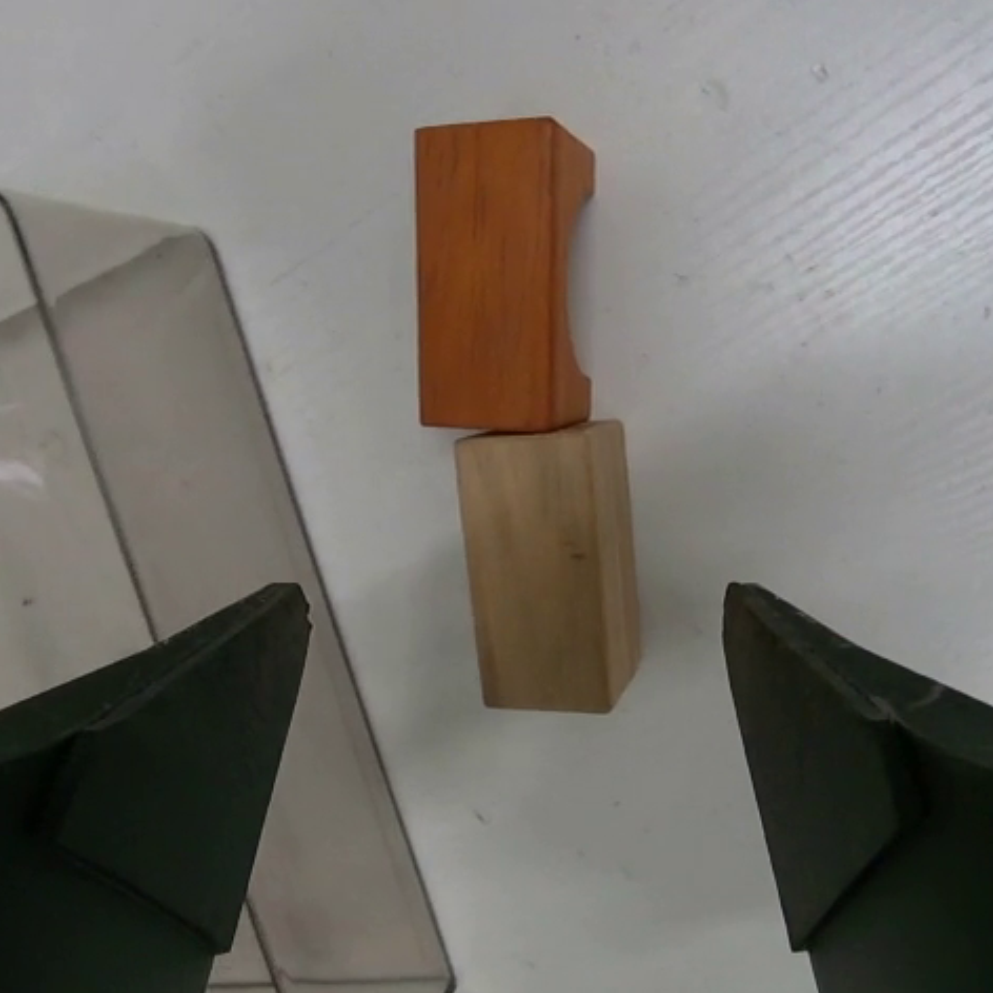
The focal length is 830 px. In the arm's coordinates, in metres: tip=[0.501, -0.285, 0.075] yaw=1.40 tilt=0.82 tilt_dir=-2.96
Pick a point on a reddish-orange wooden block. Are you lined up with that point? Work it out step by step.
Reddish-orange wooden block: pixel (503, 184)
Where the gripper would land if lowered straight down: (547, 576)
Offset right in the picture ~ -0.007 m
Offset up in the picture ~ 0.077 m
Picture right, in the arm's axes = (cos(yaw), sin(yaw)) = (cos(1.40), sin(1.40)) = (0.170, 0.985)
Picture up, in the arm's axes = (-sin(yaw), cos(yaw)) = (-0.985, 0.170)
Move = offset right * picture right + offset up * picture up = -0.007 * (0.170, 0.985) + 0.077 * (-0.985, 0.170) = (-0.077, 0.006) m
Target = tip + move = (0.501, -0.285) + (-0.077, 0.006) = (0.424, -0.279) m
Distance to move = sqrt((-0.077)**2 + 0.006**2) = 0.077 m
Lined up (within 0.02 m)? 0.077 >= 0.02, so no
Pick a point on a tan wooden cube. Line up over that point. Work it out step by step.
Tan wooden cube: pixel (545, 510)
Where the gripper would land if lowered straight down: (547, 576)
Offset right in the picture ~ 0.000 m
Offset up in the picture ~ 0.014 m
Picture right, in the arm's axes = (cos(yaw), sin(yaw)) = (cos(1.40), sin(1.40)) = (0.170, 0.985)
Picture up, in the arm's axes = (-sin(yaw), cos(yaw)) = (-0.985, 0.170)
Move = offset right * picture right + offset up * picture up = 0.000 * (0.170, 0.985) + 0.014 * (-0.985, 0.170) = (-0.014, 0.002) m
Target = tip + move = (0.501, -0.285) + (-0.014, 0.002) = (0.487, -0.283) m
Distance to move = sqrt((-0.014)**2 + 0.002**2) = 0.014 m
Lined up before moving (within 0.02 m)? 0.014 < 0.02, so yes
